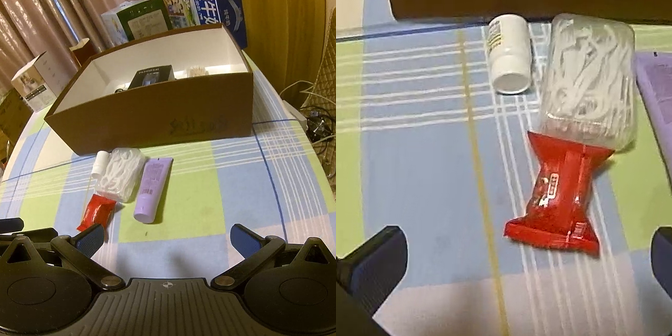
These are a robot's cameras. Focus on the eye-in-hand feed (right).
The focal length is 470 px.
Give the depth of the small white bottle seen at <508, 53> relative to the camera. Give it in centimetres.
around 28.8 centimetres
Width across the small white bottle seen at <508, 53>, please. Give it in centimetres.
around 2.7 centimetres
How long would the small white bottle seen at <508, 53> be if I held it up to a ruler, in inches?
around 2.1 inches
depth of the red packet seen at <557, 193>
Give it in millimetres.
around 239 millimetres
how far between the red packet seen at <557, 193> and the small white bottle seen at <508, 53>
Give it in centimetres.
around 9.7 centimetres
